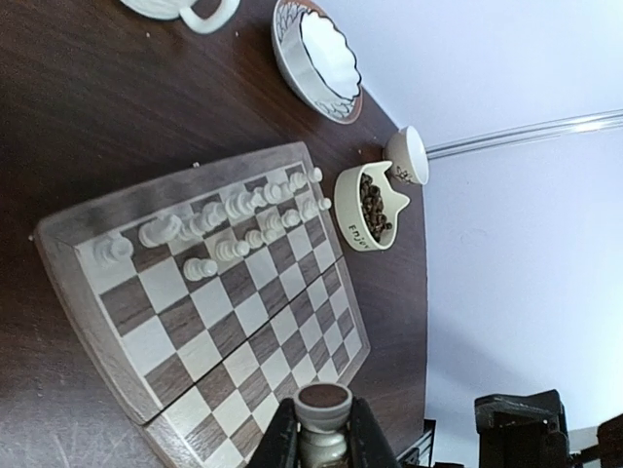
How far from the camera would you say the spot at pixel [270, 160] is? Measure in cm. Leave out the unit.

31.2

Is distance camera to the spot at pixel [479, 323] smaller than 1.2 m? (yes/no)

yes

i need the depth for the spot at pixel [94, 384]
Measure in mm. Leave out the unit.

171

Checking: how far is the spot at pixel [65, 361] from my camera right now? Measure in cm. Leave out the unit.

15.8

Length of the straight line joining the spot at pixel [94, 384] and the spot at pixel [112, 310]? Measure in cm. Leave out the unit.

5.9

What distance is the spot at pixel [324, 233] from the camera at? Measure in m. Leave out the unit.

0.371

